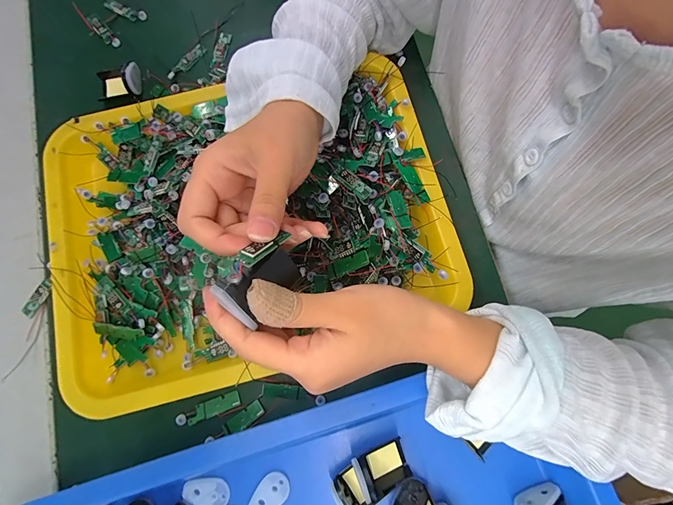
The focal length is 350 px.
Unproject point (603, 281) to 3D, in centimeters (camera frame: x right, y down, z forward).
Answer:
(19.2, 2.1, 24.9)

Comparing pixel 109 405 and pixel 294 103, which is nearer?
pixel 294 103

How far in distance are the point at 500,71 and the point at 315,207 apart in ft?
0.540

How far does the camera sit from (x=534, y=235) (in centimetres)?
28.5

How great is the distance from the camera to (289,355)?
173mm

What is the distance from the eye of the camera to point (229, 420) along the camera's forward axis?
283mm

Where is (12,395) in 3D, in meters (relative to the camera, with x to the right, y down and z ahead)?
(-0.267, 0.118, 0.285)

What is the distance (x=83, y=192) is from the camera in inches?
12.04

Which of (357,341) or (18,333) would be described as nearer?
(357,341)

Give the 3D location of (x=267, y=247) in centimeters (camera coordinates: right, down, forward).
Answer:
(-3.5, -0.2, 17.8)

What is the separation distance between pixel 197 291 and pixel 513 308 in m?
0.237

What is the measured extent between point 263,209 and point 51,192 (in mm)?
240

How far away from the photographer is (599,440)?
19.6 centimetres

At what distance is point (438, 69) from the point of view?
1.029ft

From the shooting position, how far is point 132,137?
31.3 centimetres

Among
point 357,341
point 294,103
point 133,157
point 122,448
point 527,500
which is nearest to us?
point 357,341

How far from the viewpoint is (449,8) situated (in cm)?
26.3

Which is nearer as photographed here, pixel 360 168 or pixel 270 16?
pixel 360 168

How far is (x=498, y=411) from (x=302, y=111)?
20.8 centimetres

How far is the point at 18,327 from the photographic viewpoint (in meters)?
0.301

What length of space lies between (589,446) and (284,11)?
36.0cm

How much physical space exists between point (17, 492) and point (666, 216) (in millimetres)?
481

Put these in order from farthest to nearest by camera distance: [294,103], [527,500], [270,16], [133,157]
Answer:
[270,16]
[133,157]
[527,500]
[294,103]
